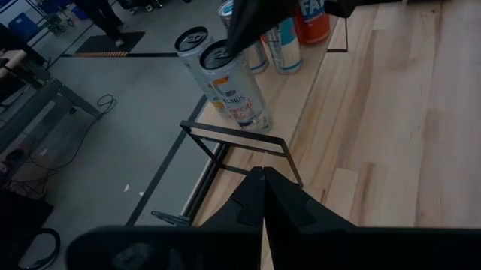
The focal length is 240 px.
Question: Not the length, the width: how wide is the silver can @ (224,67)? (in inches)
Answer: 2

